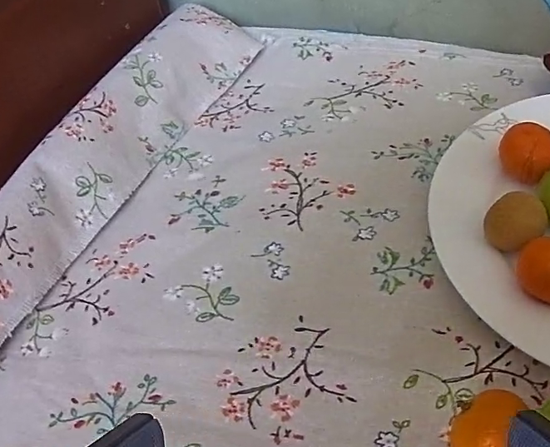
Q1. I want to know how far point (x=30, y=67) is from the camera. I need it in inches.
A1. I'd estimate 13.4 inches.

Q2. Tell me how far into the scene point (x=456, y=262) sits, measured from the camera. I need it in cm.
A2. It's roughly 27.1 centimeters from the lens.

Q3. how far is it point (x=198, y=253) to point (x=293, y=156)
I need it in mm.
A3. Roughly 86 millimeters in a straight line.

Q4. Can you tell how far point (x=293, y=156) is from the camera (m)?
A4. Maybe 0.362 meters.

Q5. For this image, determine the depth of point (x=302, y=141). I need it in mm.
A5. It's 374 millimeters away.

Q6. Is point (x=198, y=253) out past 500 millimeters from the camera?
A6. No

